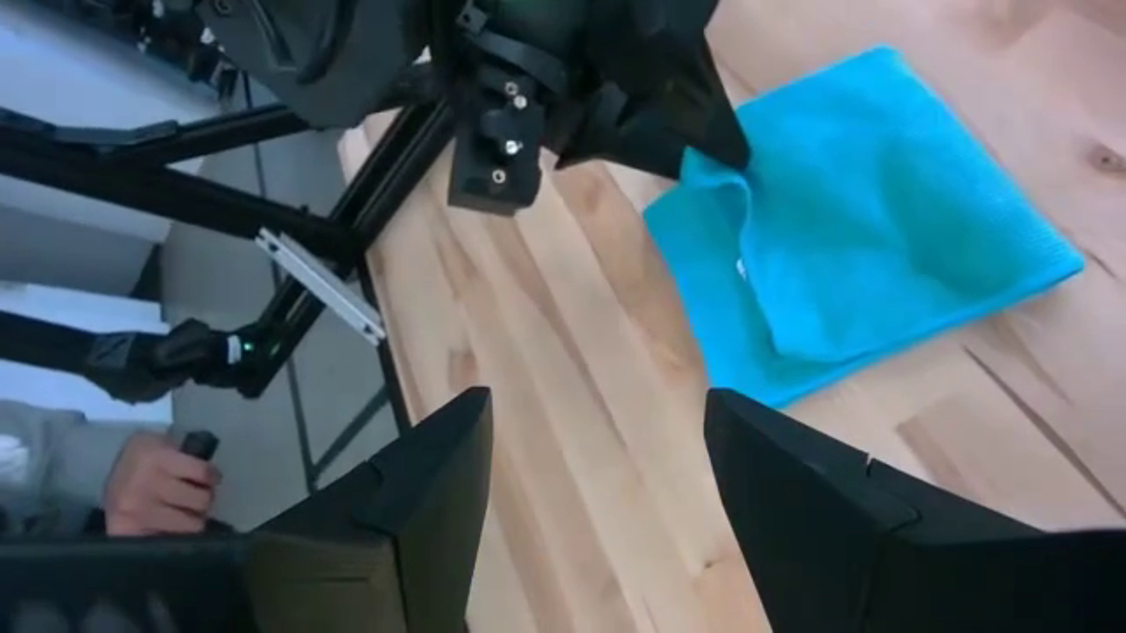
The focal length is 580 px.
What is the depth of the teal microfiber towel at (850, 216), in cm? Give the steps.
Real size ≈ 13.6 cm
Edge pixels: (792, 85), (907, 345)
Size in pixels = √((907 − 792)² + (345 − 85)²) = 284 px
Distance from the camera = focal length × real size ÷ size in pixels = 580 × 13.6 ÷ 284 = 27.8 cm
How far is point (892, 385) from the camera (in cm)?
26.0
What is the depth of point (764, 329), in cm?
30.1
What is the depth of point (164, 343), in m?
0.612
